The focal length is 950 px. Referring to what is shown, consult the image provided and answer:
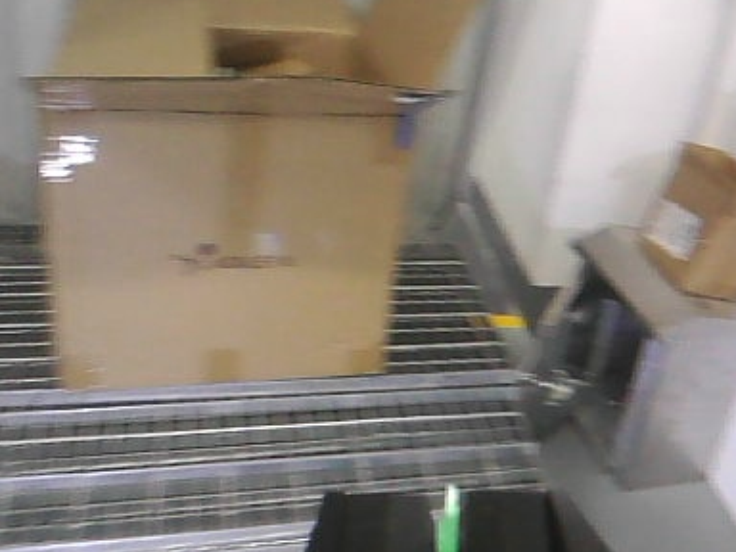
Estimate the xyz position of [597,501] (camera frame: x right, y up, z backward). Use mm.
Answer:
(408, -403, -1651)

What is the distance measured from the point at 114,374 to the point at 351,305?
0.368 metres

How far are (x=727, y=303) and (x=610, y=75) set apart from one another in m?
0.528

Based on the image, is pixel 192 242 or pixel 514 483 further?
pixel 514 483

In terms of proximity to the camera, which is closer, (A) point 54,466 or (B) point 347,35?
(A) point 54,466

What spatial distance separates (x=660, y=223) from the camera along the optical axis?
5.401 feet

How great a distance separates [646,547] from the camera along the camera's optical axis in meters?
1.567

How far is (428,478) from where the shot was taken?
1.451 m

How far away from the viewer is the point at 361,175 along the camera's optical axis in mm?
1365

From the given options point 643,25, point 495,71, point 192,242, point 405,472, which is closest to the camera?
point 192,242

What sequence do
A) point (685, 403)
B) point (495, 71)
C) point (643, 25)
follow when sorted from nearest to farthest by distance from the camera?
point (685, 403), point (643, 25), point (495, 71)

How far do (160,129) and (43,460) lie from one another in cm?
52.3

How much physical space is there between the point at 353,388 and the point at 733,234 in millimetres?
668

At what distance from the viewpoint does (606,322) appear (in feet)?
5.723

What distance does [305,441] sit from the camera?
1.493m

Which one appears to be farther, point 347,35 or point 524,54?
point 524,54

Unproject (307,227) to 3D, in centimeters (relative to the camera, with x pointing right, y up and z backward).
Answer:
(-8.7, 7.1, -138.7)

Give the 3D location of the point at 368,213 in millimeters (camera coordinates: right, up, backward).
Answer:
(2, 92, -1399)

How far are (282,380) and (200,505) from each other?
233mm

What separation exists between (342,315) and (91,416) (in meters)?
0.407

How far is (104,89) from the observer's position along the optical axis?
3.827ft

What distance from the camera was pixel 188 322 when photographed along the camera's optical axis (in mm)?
1426

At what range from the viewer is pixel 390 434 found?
152.2cm
